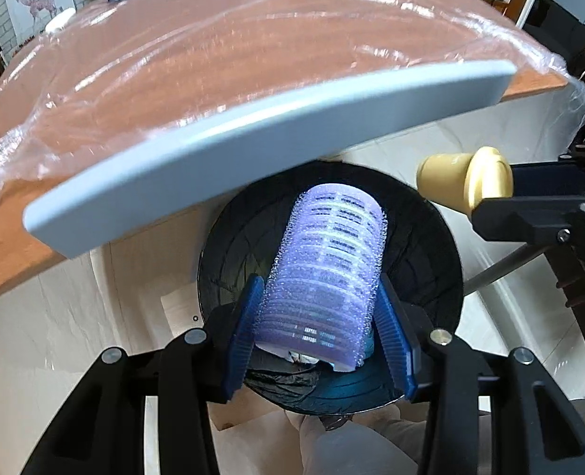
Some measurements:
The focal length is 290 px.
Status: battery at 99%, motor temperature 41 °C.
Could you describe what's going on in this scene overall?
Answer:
A gripper is holding a rough-textured purple cylinder above a round black bin on a light floor. Above the bin is the pale blue-grey edge of a brown surface covered in clear plastic, and a dark fixture with a pale yellow knob-like piece sticks in from the right.
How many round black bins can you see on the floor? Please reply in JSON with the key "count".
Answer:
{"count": 1}
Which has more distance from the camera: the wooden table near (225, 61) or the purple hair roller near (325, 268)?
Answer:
the wooden table
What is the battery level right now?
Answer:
It's at 99%.
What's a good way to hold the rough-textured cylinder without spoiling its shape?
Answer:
Grip it gently from both sides near the middle, using only enough force to stop it slipping.
